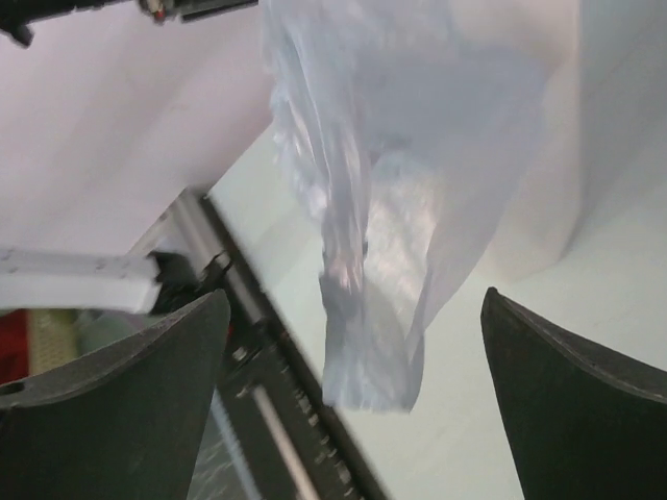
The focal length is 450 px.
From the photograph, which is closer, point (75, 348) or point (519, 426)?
point (519, 426)

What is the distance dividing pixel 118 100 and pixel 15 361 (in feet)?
1.640

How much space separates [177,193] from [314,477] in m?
0.604

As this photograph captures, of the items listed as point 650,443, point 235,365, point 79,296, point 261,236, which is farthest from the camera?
point 261,236

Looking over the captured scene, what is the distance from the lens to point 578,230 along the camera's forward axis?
47.2 cm

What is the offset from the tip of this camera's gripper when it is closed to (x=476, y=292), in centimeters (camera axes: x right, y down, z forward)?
(16.0, 3.2, 36.4)

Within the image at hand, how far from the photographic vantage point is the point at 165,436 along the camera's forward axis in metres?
0.102

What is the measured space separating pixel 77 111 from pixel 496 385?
78.8 centimetres

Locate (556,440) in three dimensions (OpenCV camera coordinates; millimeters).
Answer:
(47, 40, 92)

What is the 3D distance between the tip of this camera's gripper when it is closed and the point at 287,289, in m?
0.526

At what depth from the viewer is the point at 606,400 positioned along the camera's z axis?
0.241 feet

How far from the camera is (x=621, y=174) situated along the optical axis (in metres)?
0.468

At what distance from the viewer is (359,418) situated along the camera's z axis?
533mm

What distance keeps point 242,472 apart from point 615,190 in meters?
0.565

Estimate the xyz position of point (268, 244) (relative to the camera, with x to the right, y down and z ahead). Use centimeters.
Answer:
(-10.2, -0.9, 72.3)

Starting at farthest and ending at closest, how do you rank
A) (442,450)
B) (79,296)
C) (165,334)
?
(79,296)
(442,450)
(165,334)

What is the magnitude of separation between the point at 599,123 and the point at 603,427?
0.532m

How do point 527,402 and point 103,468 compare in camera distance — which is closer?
point 103,468

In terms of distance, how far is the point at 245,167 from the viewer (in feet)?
2.716

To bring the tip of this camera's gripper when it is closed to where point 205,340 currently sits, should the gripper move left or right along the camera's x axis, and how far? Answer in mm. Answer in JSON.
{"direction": "left", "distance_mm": 42}

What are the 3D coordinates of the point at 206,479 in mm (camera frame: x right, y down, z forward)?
(-169, 309, 610)

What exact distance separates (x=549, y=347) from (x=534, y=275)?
0.423m

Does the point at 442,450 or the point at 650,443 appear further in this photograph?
the point at 442,450

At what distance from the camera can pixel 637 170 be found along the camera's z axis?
46.1cm

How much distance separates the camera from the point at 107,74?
2.336 ft

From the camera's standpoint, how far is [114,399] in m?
0.081

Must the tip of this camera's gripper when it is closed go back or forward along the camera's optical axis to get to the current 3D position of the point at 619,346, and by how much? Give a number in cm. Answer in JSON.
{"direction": "forward", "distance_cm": 26.3}
